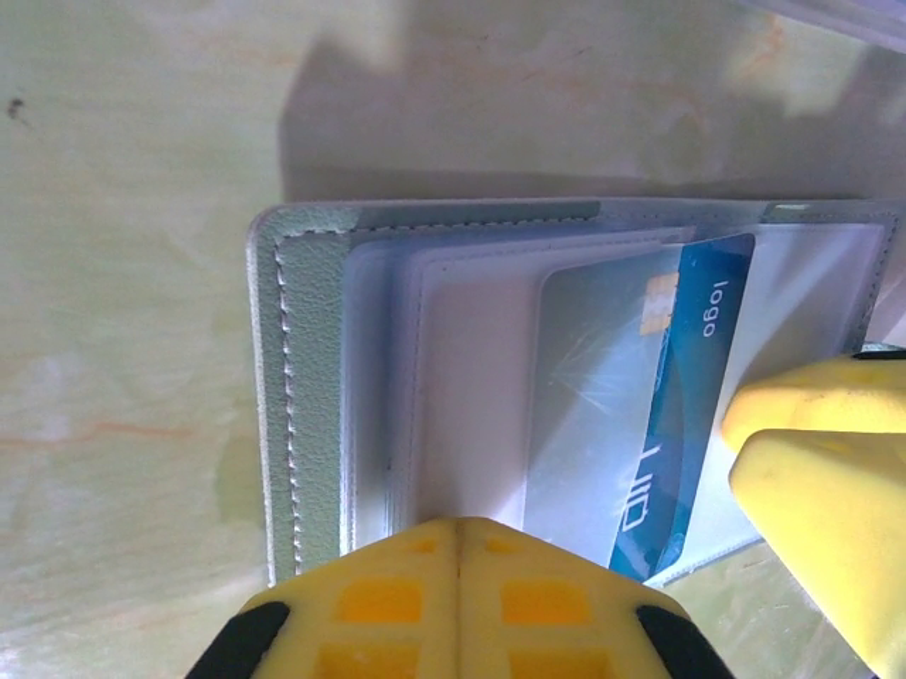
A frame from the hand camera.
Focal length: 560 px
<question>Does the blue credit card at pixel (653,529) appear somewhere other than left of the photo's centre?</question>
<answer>Yes</answer>
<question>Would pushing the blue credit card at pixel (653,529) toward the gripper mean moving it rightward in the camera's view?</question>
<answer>No</answer>
